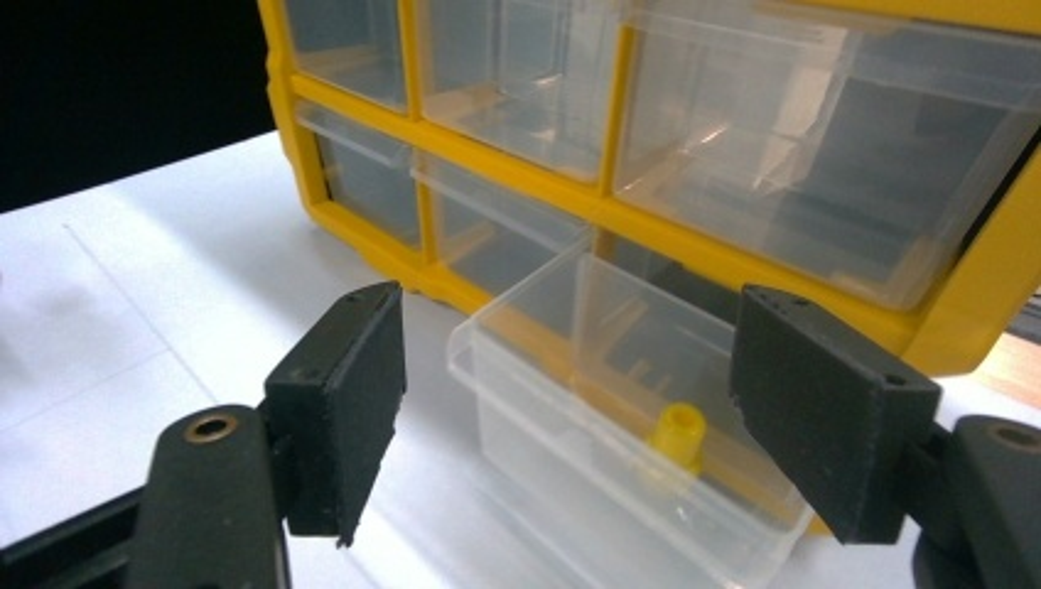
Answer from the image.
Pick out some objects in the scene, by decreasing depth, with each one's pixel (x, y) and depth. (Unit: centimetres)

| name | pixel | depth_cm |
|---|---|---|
| yellow plastic cylinder | [678, 433] | 20.7 |
| yellow drawer organizer | [877, 163] | 15.8 |

